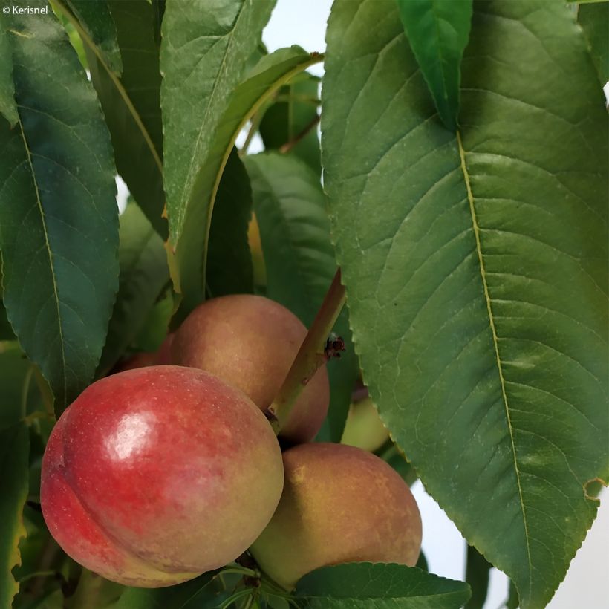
[request] How wide is the yellow-green nectarine at pixel (337,514) where the fingers would close on it?
[reply] 1.7 inches.
[request] Edge to edge, how wide is the nectarine at pixel (159,475)?
[reply] 2.3 inches.
[request] Which has the lower depth value, the green leaf at pixel (301,259) or the pale green leaf underside at pixel (217,162)?
[reply] The pale green leaf underside.
